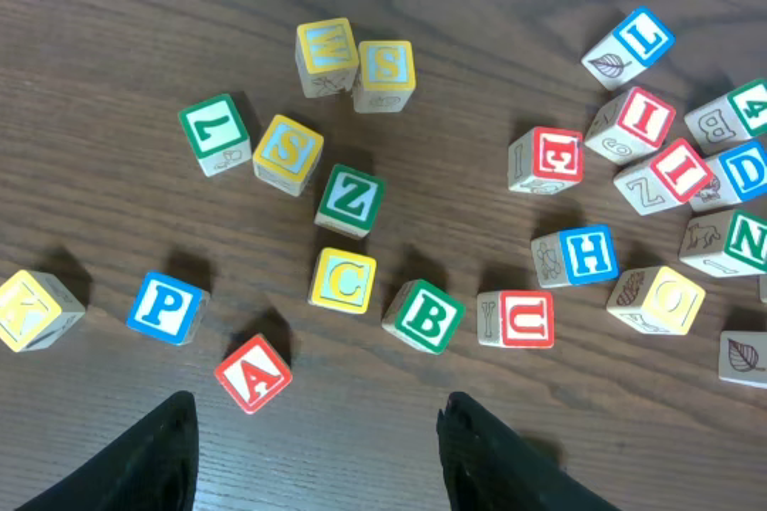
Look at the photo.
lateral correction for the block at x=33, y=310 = left
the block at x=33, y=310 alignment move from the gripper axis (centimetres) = left: 14 and down: 5
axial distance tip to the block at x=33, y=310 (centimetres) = 12
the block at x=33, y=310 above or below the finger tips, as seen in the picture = above
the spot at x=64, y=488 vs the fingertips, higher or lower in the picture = lower
